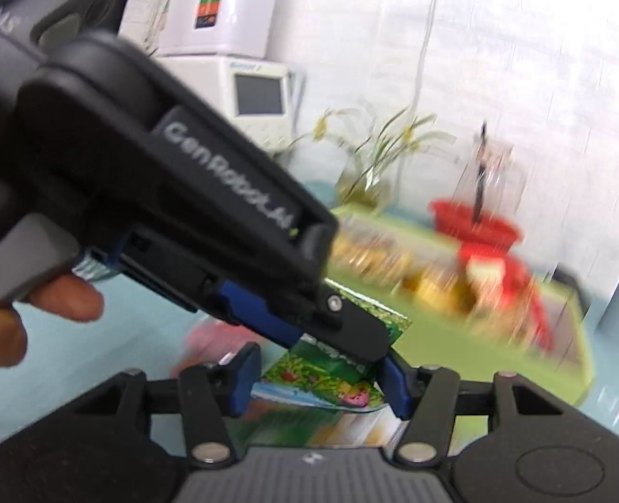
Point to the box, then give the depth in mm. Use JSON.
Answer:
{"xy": [529, 361], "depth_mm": 194}

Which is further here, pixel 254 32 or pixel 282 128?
pixel 282 128

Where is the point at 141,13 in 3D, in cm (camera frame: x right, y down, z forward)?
(-51.9, -73.6, 80.5)

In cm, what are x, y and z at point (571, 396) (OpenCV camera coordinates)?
(17.8, 9.7, 17.4)

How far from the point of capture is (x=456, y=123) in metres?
0.652

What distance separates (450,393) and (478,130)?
0.694m

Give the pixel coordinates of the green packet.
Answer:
[395,324]

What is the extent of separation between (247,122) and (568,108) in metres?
0.675

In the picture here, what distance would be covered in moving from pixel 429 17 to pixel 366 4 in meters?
0.158

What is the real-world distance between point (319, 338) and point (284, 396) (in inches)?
1.18

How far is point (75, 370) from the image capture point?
224mm

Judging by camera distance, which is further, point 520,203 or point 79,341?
point 520,203

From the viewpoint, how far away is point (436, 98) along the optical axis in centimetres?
65.9

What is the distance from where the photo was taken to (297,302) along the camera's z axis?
0.351ft

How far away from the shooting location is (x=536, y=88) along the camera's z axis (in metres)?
0.533

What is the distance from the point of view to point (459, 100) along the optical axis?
2.079 ft

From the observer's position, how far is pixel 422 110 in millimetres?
684

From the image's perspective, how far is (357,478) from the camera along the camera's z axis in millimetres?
48
